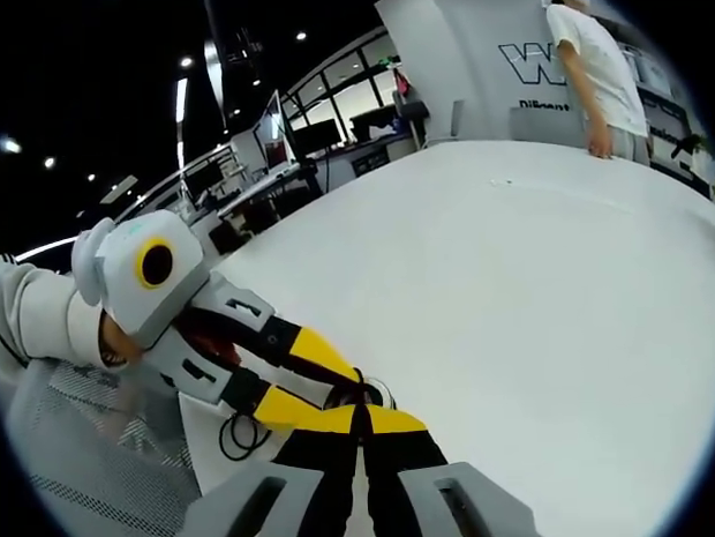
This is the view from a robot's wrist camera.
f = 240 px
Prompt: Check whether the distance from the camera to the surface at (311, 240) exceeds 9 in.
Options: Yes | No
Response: Yes

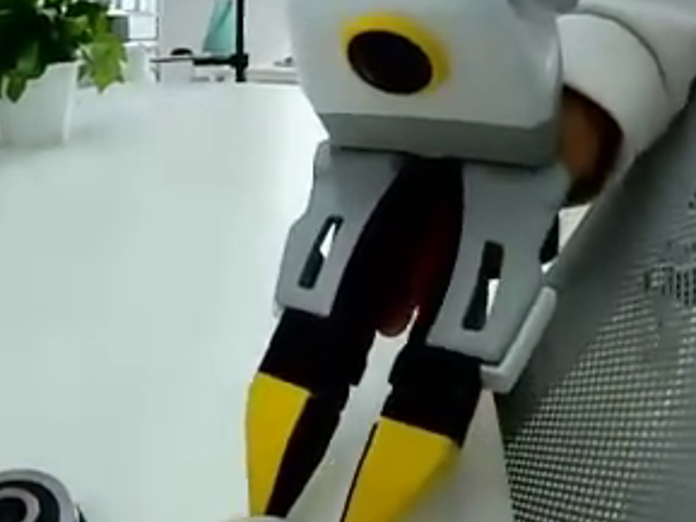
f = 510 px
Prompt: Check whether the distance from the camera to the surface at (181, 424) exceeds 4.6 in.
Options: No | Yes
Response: Yes

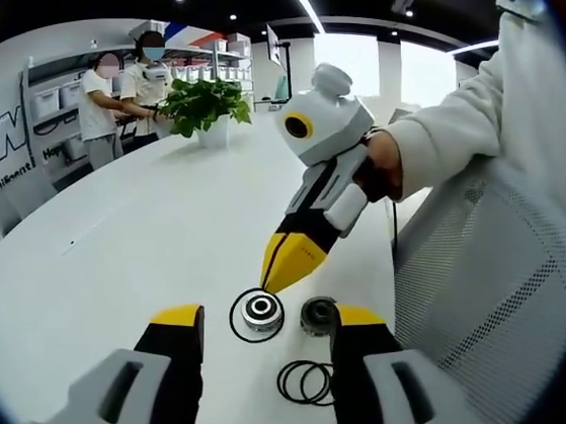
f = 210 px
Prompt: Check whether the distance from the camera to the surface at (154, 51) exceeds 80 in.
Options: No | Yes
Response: No

